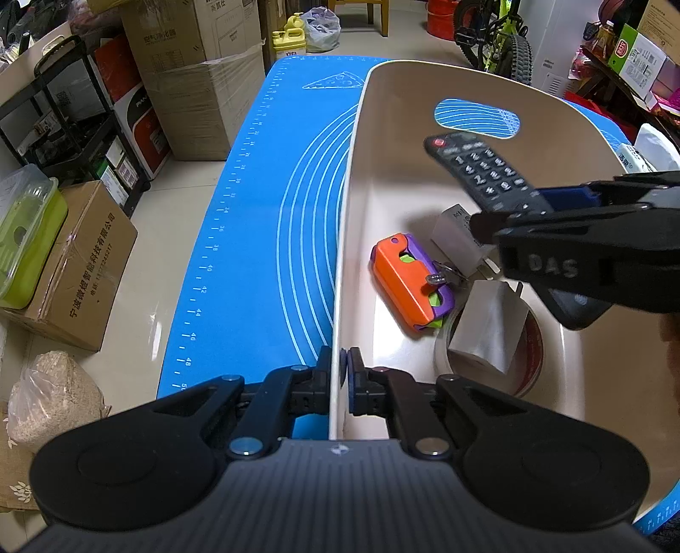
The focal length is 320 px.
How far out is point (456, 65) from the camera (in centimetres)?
136.4

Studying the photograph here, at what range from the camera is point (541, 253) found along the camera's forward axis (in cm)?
9.6

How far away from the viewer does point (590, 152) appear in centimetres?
19.1

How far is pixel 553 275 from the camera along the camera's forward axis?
3.68 inches

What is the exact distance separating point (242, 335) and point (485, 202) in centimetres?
18.8

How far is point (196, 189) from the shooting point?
906mm

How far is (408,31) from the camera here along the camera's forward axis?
1616mm

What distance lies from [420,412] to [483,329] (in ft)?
0.415

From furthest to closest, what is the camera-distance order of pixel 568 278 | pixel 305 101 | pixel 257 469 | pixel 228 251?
1. pixel 305 101
2. pixel 228 251
3. pixel 568 278
4. pixel 257 469

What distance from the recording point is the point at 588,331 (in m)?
0.196

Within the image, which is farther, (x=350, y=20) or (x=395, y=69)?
(x=350, y=20)

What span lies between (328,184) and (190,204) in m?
0.748

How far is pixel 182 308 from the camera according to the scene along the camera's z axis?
233 mm

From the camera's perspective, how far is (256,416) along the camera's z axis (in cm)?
6.9

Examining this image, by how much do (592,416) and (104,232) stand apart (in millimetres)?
987

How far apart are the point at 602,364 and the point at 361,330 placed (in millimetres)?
193

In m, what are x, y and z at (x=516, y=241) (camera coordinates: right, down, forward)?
(0.066, -0.013, 0.106)

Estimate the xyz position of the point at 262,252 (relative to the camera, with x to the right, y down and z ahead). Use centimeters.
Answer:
(-6.5, -2.1, 25.8)

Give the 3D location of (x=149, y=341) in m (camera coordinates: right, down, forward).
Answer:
(-0.477, 0.162, 0.679)

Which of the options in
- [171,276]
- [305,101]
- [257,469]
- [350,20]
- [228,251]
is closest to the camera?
[257,469]

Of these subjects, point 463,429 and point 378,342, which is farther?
point 378,342

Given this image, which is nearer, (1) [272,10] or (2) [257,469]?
(2) [257,469]

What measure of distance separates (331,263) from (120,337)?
731mm
